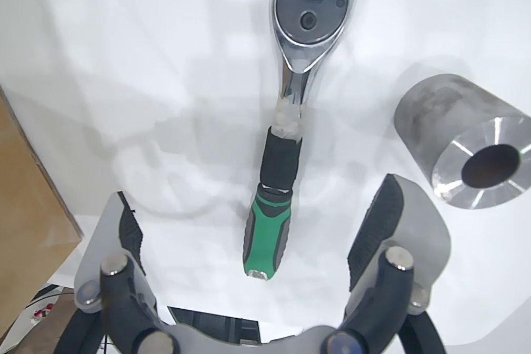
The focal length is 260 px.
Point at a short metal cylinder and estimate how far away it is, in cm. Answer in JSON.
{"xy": [473, 143], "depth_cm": 8.1}
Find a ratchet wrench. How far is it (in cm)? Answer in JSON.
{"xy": [296, 63], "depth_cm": 10.4}
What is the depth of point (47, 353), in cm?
75.1
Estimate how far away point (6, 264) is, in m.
0.15
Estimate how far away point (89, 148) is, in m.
0.17
